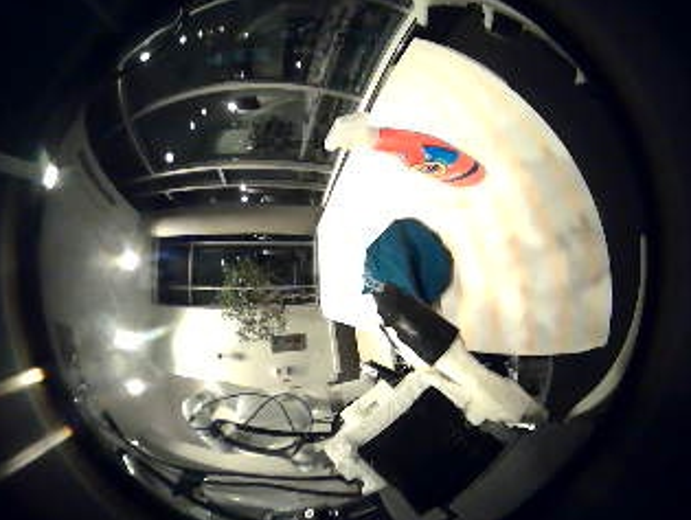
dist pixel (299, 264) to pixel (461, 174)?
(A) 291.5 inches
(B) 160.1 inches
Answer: (B)
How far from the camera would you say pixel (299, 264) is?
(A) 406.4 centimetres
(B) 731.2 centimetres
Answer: (A)
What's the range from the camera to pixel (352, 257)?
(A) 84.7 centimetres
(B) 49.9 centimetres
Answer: (A)
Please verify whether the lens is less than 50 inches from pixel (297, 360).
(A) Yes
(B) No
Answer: (B)
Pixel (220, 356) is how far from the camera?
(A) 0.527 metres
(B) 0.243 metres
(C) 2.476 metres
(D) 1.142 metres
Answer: (C)
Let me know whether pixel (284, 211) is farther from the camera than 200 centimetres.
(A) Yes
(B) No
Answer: (A)
